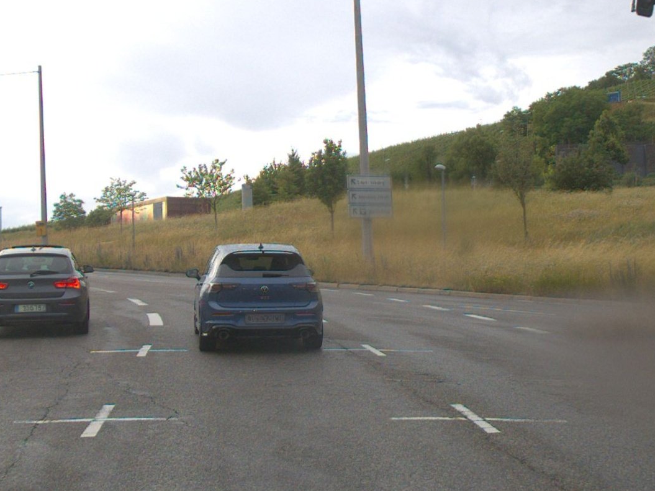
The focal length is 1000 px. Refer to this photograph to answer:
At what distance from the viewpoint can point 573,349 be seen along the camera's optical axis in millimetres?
14416

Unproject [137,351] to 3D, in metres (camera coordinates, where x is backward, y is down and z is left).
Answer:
(-14.22, 1.43, 2.69)

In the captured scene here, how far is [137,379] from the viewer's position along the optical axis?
1167 cm

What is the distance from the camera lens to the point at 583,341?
49.0 ft

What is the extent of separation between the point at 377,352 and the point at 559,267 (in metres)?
16.4

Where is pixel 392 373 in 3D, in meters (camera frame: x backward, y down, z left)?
(-11.85, 1.44, -0.76)

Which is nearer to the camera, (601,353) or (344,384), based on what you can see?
(344,384)

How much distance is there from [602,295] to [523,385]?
15.8 m

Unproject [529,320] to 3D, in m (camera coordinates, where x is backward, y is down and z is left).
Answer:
(-19.77, 1.42, -3.98)

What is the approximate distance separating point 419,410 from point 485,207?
177 ft

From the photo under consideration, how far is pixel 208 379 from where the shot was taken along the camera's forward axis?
11342mm

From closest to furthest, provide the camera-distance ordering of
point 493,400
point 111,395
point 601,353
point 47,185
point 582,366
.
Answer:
point 493,400
point 111,395
point 582,366
point 601,353
point 47,185

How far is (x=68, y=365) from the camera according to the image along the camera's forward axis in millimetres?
12665

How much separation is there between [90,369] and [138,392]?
89.0 inches

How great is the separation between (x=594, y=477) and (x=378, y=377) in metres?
4.80

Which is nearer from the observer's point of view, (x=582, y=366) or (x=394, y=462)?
(x=394, y=462)

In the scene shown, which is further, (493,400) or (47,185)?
(47,185)

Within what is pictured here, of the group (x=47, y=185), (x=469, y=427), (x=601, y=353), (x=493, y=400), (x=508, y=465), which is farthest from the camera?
(x=47, y=185)

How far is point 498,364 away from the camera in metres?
12.4

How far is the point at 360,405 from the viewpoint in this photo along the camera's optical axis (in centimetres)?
944

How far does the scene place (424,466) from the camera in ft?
22.9

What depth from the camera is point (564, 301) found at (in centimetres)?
2585

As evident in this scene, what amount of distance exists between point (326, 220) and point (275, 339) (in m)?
53.8
